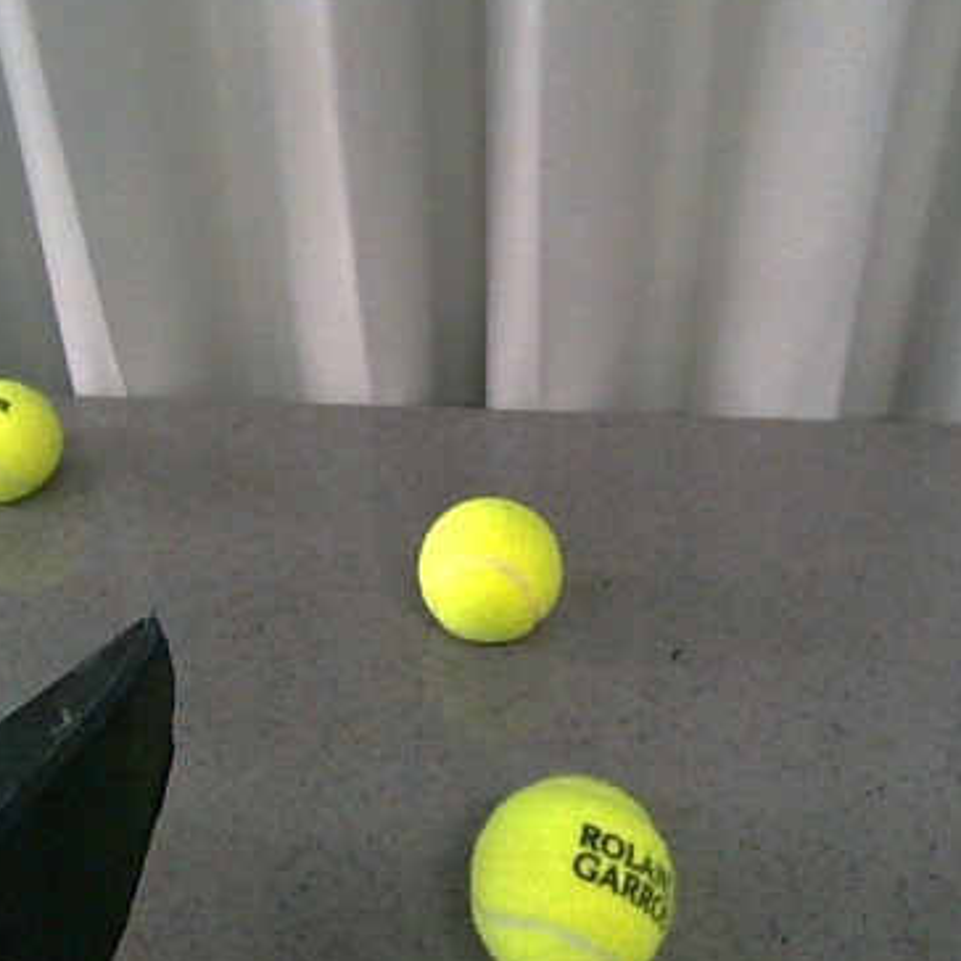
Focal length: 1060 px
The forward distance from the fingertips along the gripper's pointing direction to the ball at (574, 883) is 14 centimeters.
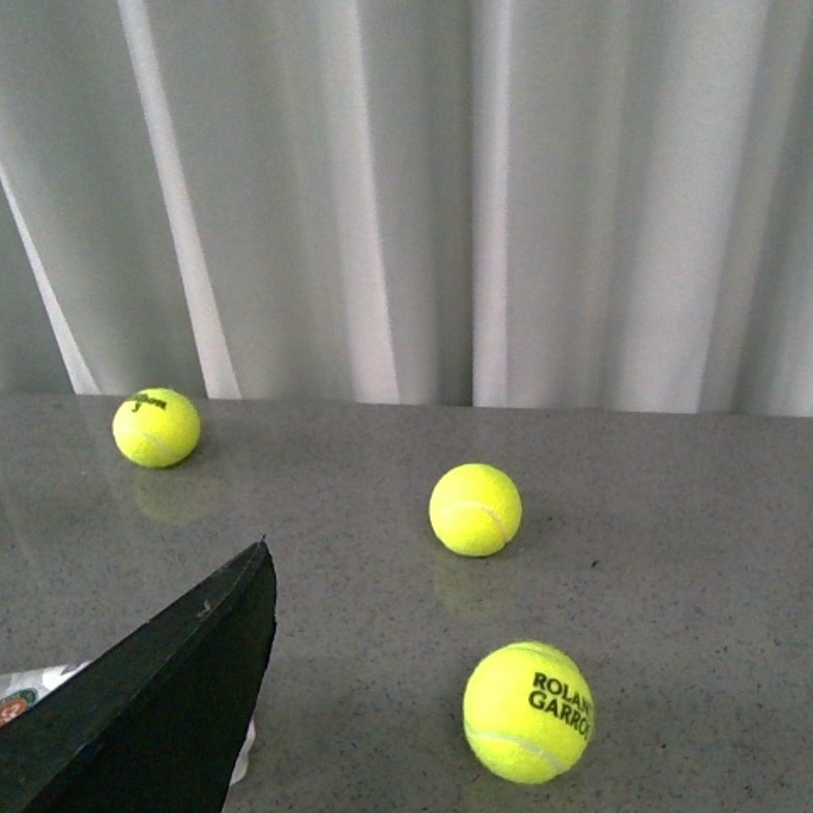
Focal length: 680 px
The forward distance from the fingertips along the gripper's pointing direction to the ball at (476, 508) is 30 centimeters.
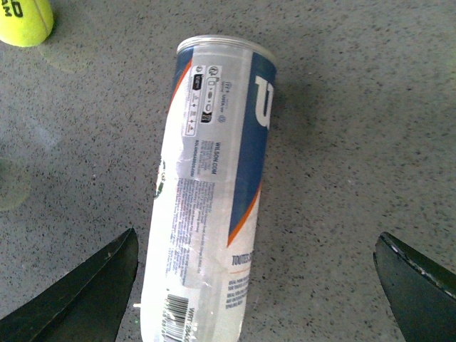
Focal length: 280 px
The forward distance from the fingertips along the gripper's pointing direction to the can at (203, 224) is 6 centimeters.
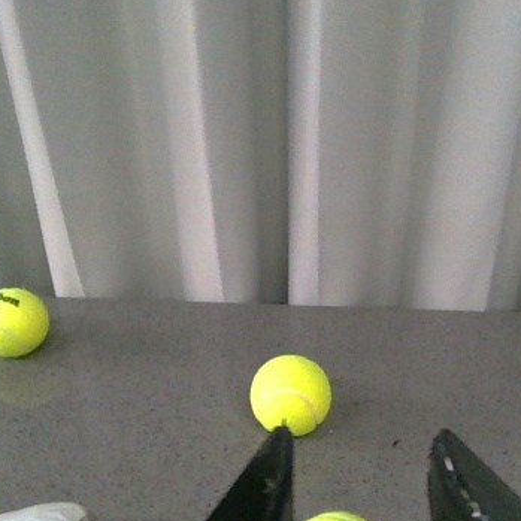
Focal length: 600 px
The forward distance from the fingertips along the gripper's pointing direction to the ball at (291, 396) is 30 centimeters.
